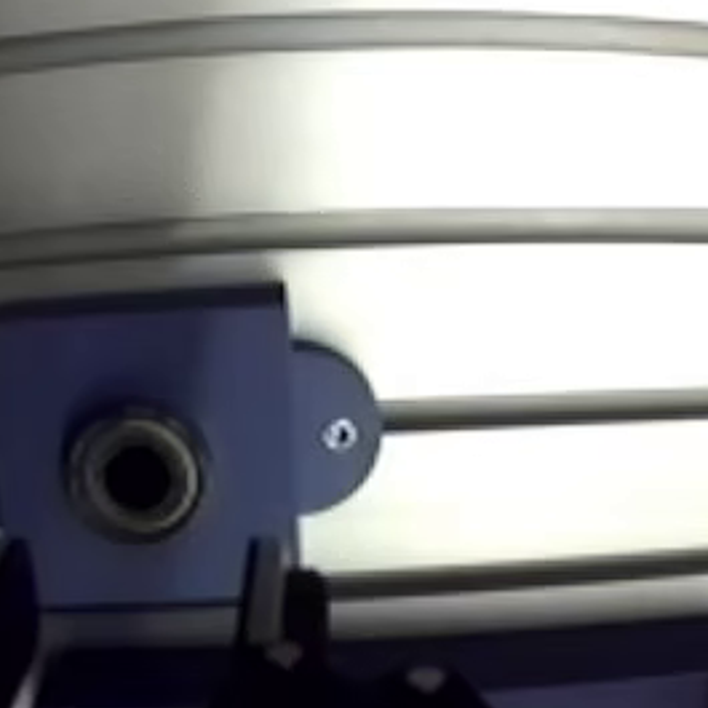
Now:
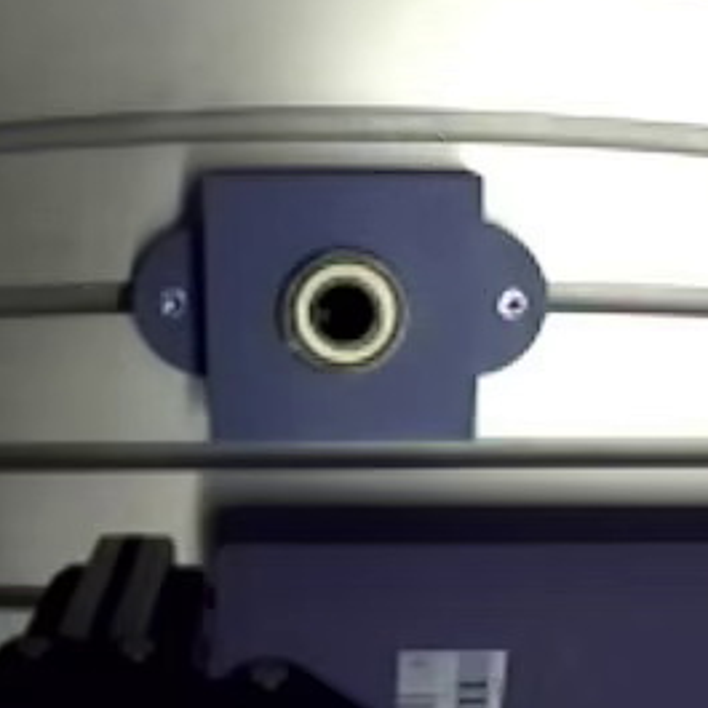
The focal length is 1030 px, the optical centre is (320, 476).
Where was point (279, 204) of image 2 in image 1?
[58, 351]
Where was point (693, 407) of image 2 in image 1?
[563, 524]
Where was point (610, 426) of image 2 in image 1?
[467, 551]
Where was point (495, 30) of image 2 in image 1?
[306, 117]
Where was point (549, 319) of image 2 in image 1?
[386, 444]
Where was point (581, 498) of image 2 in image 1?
[440, 626]
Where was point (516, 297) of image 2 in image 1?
[345, 428]
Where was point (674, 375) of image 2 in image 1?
[539, 491]
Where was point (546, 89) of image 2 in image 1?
[370, 182]
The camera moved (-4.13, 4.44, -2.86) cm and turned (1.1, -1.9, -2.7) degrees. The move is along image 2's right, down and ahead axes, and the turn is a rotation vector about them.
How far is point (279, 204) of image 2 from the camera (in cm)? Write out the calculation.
Match in image 1: (58, 351)
Lens distortion: too large to triangulate
Depth by eye ≈ 26.4 cm
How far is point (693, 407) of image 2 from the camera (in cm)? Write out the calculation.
Match in image 1: (563, 524)
Lens distortion: too large to triangulate
Depth by eye ≈ 31.0 cm
